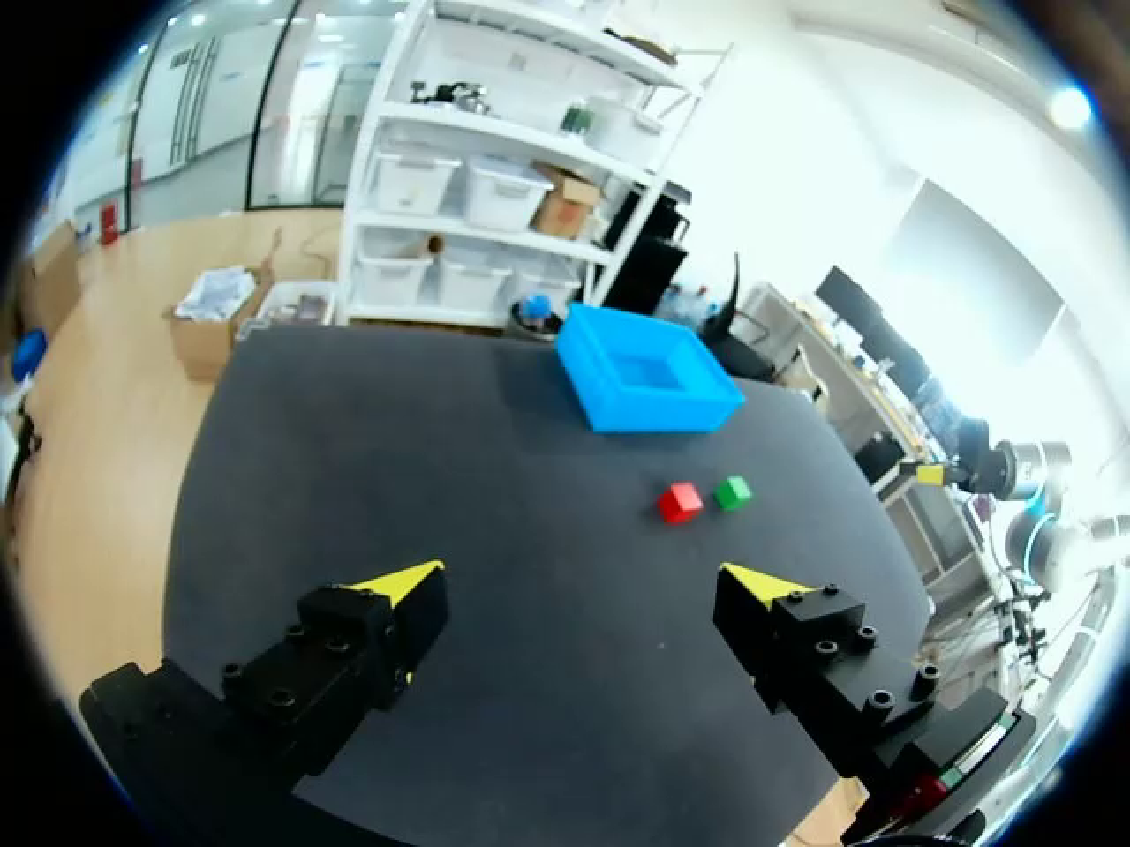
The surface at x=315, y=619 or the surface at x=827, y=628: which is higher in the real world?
The surface at x=827, y=628.
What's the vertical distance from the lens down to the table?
27 centimetres.
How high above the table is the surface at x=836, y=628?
23 centimetres.
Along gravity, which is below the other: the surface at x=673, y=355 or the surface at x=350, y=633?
The surface at x=673, y=355.
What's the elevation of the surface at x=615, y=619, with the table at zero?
0 centimetres.
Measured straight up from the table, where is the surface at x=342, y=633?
19 centimetres.
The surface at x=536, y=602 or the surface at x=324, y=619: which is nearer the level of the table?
The surface at x=536, y=602.
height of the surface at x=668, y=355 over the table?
2 centimetres.
